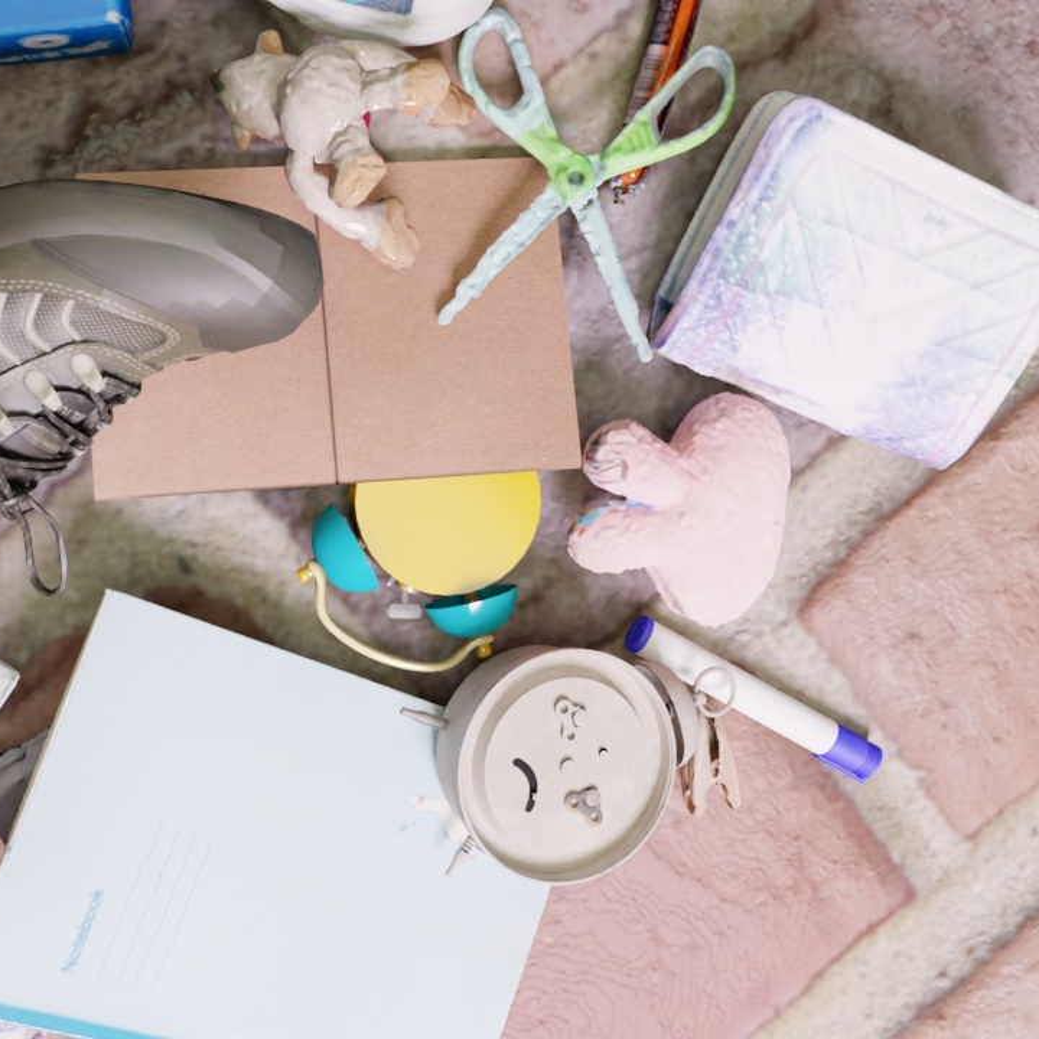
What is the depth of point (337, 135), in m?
0.517
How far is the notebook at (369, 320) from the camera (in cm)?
57.8
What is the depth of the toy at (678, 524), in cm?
60.4
